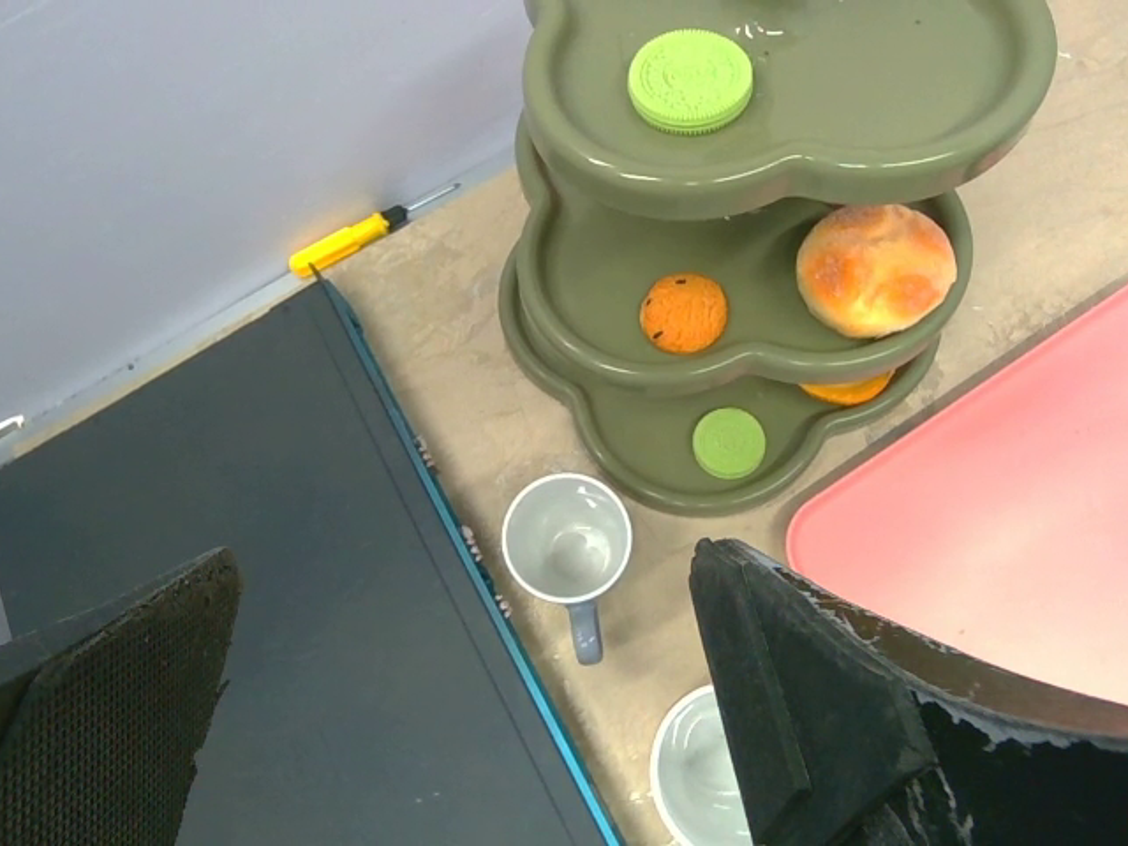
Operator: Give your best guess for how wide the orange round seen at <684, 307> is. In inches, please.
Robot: Approx. 1.6 in.
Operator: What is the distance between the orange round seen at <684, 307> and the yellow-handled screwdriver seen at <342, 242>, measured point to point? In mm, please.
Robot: Approx. 322 mm.
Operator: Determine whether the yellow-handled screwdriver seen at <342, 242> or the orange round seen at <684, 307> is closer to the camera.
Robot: The orange round.
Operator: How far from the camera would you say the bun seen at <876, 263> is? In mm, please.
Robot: Approx. 328 mm.
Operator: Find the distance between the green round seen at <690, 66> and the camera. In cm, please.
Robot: Approx. 27.1 cm.
